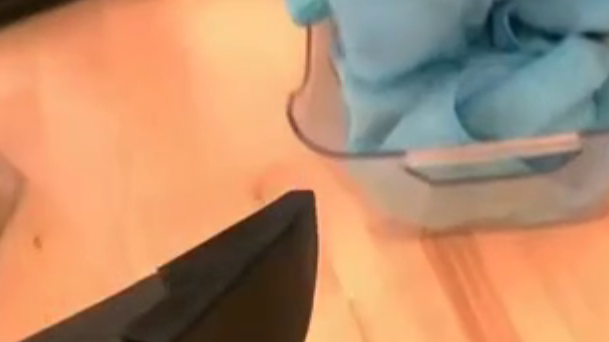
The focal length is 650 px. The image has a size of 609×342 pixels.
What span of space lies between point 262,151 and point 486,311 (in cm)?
16.3

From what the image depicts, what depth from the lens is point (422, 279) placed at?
334 millimetres

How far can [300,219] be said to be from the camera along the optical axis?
0.10 metres

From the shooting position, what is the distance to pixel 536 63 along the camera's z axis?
0.26m

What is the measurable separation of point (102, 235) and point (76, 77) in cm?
12.8

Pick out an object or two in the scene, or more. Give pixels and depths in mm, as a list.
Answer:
- bin (484,161): 269 mm

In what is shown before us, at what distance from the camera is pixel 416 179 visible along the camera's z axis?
0.29 metres

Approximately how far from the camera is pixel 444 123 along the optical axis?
0.853ft

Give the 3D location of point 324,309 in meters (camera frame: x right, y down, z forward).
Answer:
(0.012, 0.070, 0.342)

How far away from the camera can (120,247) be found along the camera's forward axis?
1.293 feet

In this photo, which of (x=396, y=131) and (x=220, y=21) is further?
(x=220, y=21)

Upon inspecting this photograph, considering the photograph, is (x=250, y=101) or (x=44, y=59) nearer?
(x=250, y=101)

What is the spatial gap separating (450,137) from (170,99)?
233mm

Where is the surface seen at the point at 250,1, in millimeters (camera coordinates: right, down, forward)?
(-37, -121, 467)

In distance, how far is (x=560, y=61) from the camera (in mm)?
249

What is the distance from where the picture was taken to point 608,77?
0.25 meters

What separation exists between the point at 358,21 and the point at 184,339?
21.2 centimetres

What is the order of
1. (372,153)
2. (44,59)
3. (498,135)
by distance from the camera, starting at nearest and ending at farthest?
1. (498,135)
2. (372,153)
3. (44,59)
